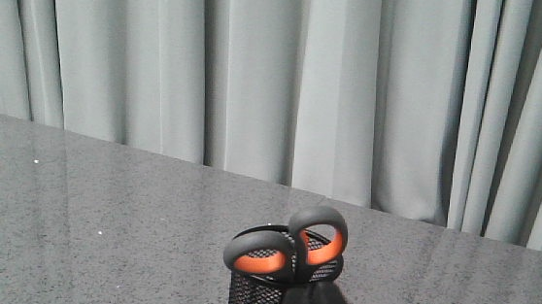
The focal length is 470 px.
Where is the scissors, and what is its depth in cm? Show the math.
Location: (287, 255)
Edge pixels: (223, 260), (347, 238)
Span in pixels = sqrt((347 - 223)^2 + (260 - 238)^2) = 126 px
Real span: about 9.0 cm
Distance from the camera = focal length * real span / span in pixels = 470 * 9.0 / 126 = 33.6 cm
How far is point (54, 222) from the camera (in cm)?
54.8
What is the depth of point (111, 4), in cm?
75.6
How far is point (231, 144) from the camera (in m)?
0.76
